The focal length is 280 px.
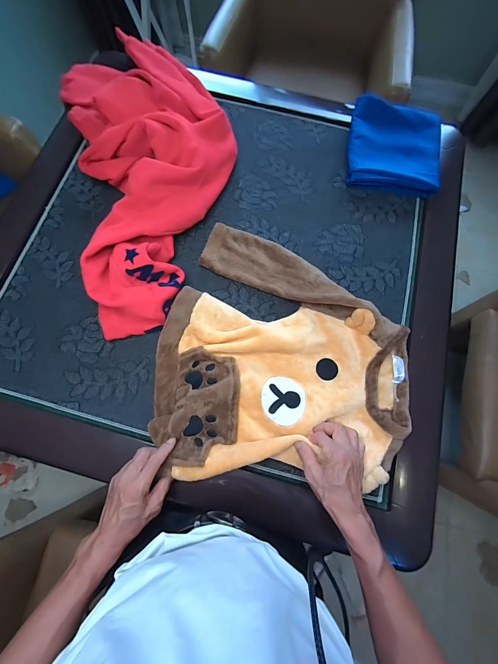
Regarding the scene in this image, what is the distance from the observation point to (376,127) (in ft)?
1.923

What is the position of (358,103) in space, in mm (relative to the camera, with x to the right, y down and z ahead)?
(237, -494, 600)

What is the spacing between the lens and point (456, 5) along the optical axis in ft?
3.860

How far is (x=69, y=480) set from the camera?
1122mm

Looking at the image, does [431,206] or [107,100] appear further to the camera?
[431,206]

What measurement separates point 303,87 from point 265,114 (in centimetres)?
67.1

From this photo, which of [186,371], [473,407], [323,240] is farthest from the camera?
[473,407]

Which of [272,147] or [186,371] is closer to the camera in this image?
[186,371]

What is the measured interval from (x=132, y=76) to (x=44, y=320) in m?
0.489

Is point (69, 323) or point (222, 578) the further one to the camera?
point (69, 323)

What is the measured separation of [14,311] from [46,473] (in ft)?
2.928

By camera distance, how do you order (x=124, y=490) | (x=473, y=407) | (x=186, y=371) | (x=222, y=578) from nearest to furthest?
(x=222, y=578) → (x=124, y=490) → (x=186, y=371) → (x=473, y=407)

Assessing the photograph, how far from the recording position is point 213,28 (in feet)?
2.812

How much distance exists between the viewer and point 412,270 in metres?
0.562

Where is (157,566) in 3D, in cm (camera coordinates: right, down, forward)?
(-9.1, 23.3, 27.5)

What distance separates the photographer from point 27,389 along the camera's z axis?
49.6 centimetres

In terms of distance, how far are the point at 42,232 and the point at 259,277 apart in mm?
450

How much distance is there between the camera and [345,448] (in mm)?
402

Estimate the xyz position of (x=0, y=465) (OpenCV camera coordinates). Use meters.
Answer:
(-0.946, 0.507, 1.056)

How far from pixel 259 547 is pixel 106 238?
20.49 inches

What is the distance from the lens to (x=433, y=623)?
101.4cm

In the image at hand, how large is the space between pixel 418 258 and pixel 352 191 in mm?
203

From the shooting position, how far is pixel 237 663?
181 mm
